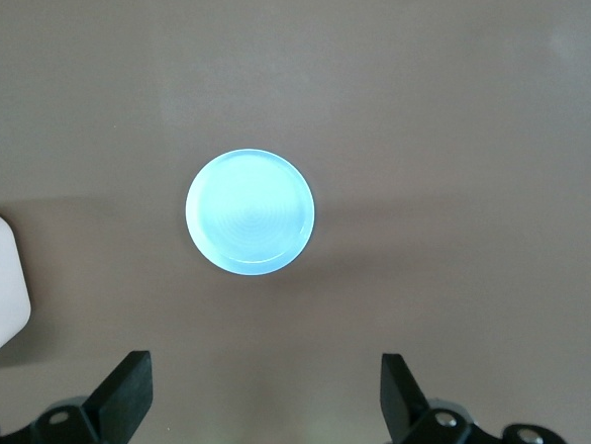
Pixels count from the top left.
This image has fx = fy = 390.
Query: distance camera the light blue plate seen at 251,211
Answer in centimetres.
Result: 57.7 cm
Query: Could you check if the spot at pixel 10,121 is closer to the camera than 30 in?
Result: yes
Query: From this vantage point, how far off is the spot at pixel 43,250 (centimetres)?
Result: 58.9 cm
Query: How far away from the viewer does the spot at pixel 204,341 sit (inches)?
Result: 24.5 in
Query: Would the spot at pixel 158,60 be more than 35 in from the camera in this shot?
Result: no
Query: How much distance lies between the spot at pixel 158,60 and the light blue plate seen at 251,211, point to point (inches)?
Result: 9.7 in
